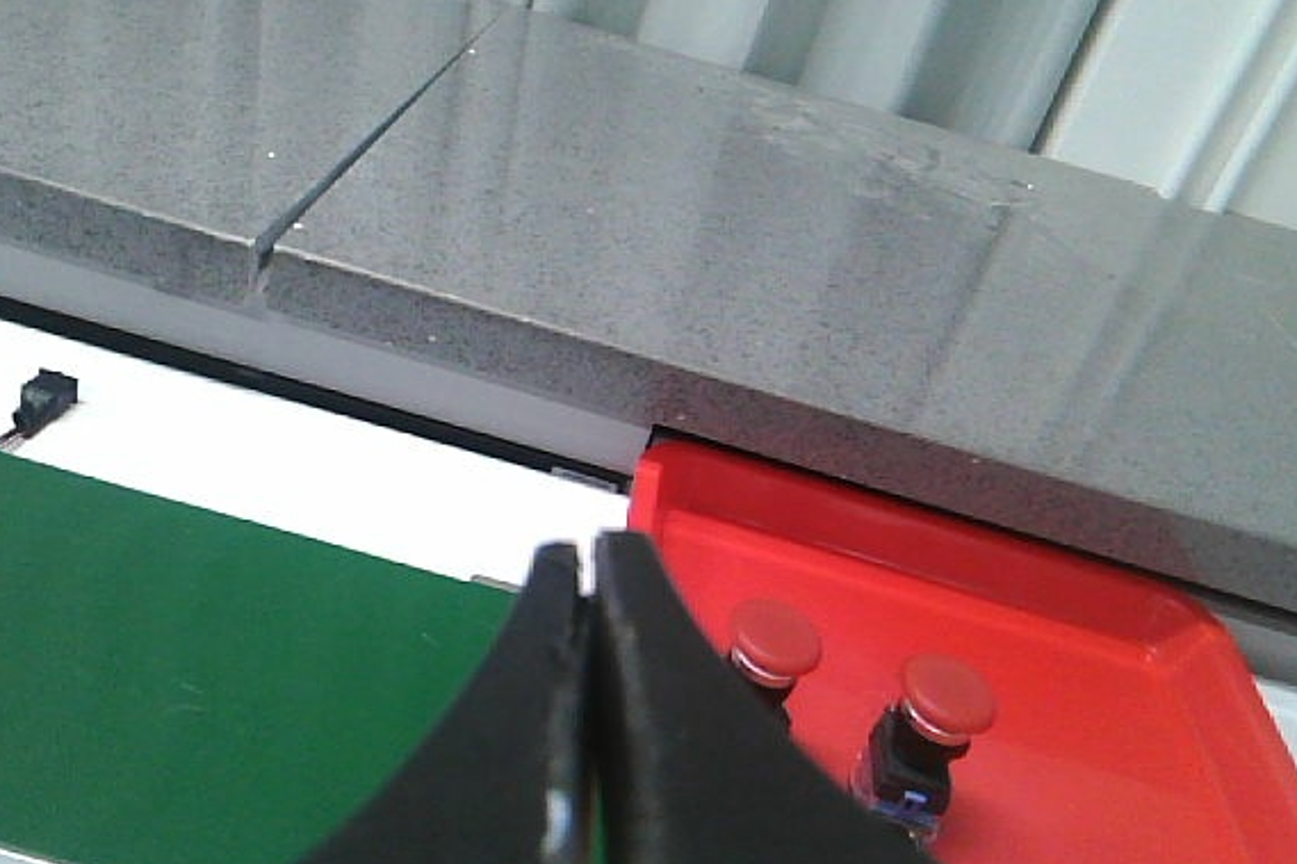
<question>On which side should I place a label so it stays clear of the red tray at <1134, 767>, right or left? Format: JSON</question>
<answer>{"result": "left"}</answer>
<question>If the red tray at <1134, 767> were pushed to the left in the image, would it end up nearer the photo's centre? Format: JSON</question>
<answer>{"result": "yes"}</answer>
